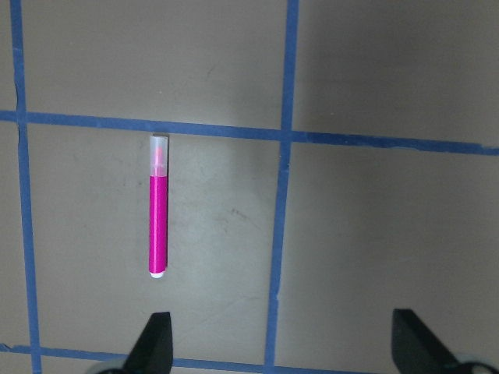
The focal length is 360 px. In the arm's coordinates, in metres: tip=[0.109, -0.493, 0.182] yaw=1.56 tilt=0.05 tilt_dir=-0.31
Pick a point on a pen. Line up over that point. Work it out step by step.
Pen: at (158, 175)
Where the gripper would land: (268, 217)
Offset right in the image ≈ -0.100 m
Offset up in the image ≈ 0.043 m
Image right, in the arm's axes = (cos(yaw), sin(yaw)) = (cos(1.56), sin(1.56)) = (0.011, 1.000)
Image up, in the arm's axes = (-sin(yaw), cos(yaw)) = (-1.000, 0.011)
Move = offset right · image right + offset up · image up = -0.100 · (0.011, 1.000) + 0.043 · (-1.000, 0.011) = (-0.044, -0.100) m
New position = tip + move = (0.109, -0.493) + (-0.044, -0.100) = (0.065, -0.593) m
Distance to move = √((-0.044)² + (-0.100)²) = 0.109 m
Lined up to begin with (within 0.02 m)? 0.109 ≥ 0.02, so no
